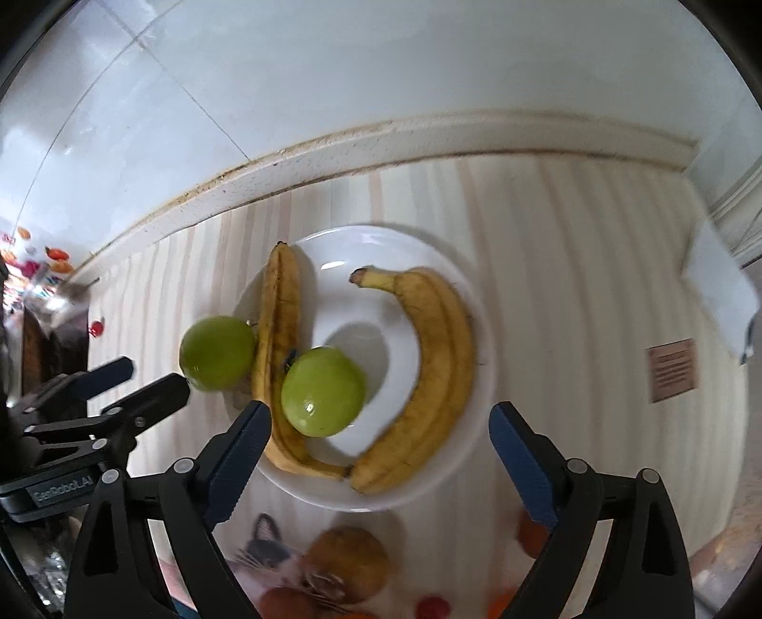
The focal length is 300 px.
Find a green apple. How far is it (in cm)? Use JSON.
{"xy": [324, 385], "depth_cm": 17.1}
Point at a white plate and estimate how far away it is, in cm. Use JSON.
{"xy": [366, 323], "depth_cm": 22.5}
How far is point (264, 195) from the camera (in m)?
0.29
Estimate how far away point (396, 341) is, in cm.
21.7
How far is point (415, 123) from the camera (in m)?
0.22
